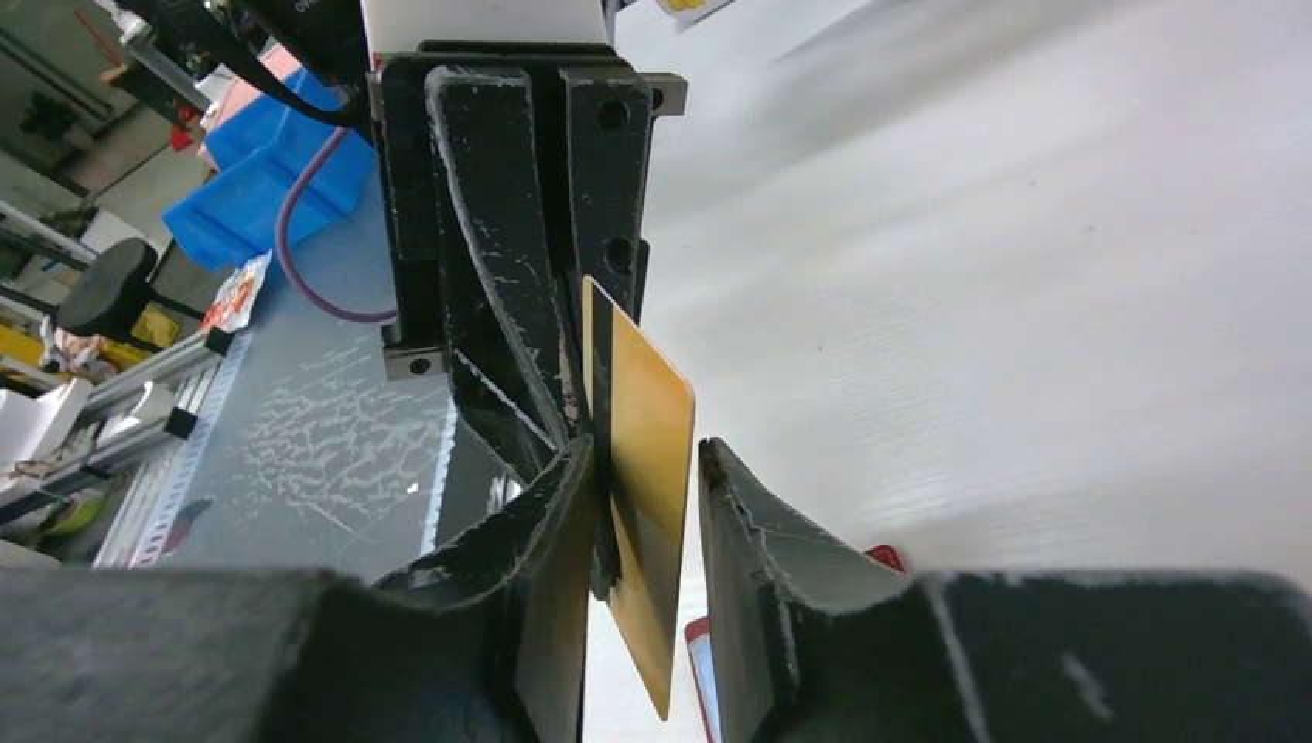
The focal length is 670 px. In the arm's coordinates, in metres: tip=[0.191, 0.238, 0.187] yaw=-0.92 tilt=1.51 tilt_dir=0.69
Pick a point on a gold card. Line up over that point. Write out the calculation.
Gold card: pixel (644, 410)
Going straight down, the gripper lands at: (645, 449)
Gap right in the image ~ 0.011 m
Gap up in the image ~ -0.004 m
Image right, in the arm's axes = (cos(yaw), sin(yaw)) = (cos(-0.92), sin(-0.92)) = (0.606, -0.796)
Image up, in the arm's axes = (-sin(yaw), cos(yaw)) = (0.796, 0.606)
Move = gap right * image right + gap up * image up = 0.011 * (0.606, -0.796) + (-0.004) * (0.796, 0.606) = (0.003, -0.011) m
New position = tip + move = (0.191, 0.238) + (0.003, -0.011) = (0.194, 0.227) m
Length of the move = sqrt(0.003**2 + (-0.011)**2) = 0.011 m
Lined up to begin with (within 0.02 m)? 0.011 < 0.02, so yes
